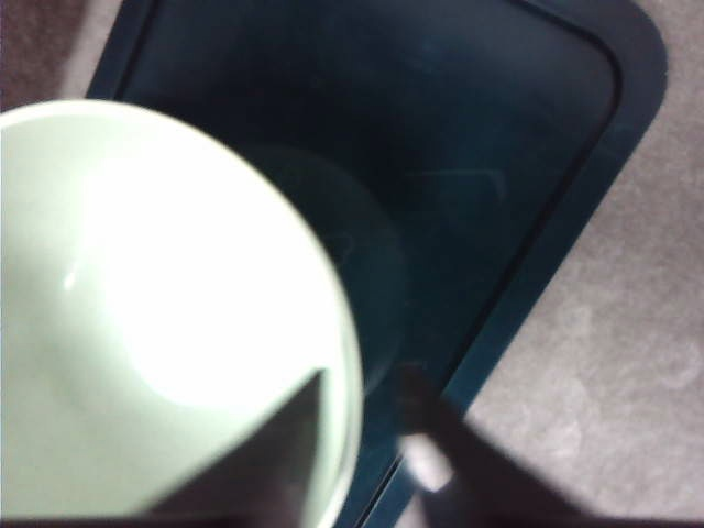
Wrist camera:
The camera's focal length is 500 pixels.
Find the depth of pixel (361, 70). Roughly is fine.
=> about 15 centimeters
camera to pixel (583, 219) distance pls
Roughly is fine.
=> about 15 centimeters
Ranking pixel (472, 450) and pixel (558, 216) by distance from the camera, which comes out farther?
=> pixel (558, 216)
Camera distance of pixel (259, 287)? Roughly is fine.
=> about 15 centimeters
dist pixel (666, 451) to pixel (472, 450)? Roughly is fine.
=> about 11 centimeters
Estimate the camera's range to pixel (150, 157). Roughly is fine.
=> about 13 centimeters
Depth of pixel (666, 451) from the viewer? Roughly is fine.
=> about 16 centimeters
How far apart are pixel (361, 70) and pixel (259, 287) in real space, point to point? Roughly is fine.
=> about 7 centimeters
